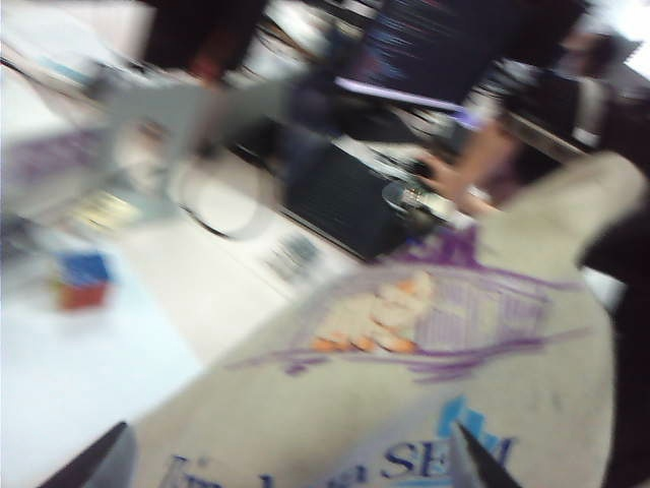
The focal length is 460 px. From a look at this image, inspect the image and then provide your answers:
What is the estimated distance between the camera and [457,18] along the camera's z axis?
122.2 centimetres

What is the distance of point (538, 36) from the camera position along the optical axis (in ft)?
7.89

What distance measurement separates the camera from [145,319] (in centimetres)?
65.1

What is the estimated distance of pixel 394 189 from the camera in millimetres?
1196

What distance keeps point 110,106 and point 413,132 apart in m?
1.09

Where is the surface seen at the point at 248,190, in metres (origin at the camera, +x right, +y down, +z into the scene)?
(-0.178, -0.114, 0.960)

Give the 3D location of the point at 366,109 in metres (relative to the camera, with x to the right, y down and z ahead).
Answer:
(0.105, -0.442, 1.500)

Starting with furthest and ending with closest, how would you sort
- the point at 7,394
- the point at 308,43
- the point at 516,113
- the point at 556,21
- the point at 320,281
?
1. the point at 556,21
2. the point at 308,43
3. the point at 320,281
4. the point at 7,394
5. the point at 516,113

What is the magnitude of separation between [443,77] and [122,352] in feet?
3.85

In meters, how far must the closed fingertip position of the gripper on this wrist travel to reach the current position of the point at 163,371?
0.57

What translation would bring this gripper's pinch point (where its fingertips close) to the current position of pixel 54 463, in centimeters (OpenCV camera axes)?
(-28.3, 19.0, 38.8)

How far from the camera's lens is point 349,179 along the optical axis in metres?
1.13

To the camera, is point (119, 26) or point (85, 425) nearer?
point (85, 425)

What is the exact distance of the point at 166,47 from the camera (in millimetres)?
928

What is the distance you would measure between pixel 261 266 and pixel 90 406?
35.6cm

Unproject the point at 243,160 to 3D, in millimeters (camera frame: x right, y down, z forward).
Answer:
(-202, -190, 1026)

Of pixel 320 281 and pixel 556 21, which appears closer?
pixel 320 281

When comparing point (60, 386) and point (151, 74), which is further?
point (151, 74)

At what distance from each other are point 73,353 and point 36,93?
0.54 meters

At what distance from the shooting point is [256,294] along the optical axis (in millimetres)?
775

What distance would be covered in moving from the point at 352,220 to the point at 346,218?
0.01m

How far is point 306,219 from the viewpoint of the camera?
37.24 inches

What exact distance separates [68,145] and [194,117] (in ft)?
0.62

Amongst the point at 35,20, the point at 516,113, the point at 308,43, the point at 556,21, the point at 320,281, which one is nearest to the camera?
the point at 516,113

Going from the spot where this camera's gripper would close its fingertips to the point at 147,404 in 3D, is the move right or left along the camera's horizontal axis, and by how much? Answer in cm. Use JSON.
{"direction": "left", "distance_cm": 22.0}

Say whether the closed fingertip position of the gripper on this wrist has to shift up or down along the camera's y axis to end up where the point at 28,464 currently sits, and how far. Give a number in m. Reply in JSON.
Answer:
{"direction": "down", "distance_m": 0.187}

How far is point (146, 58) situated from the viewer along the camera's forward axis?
934mm
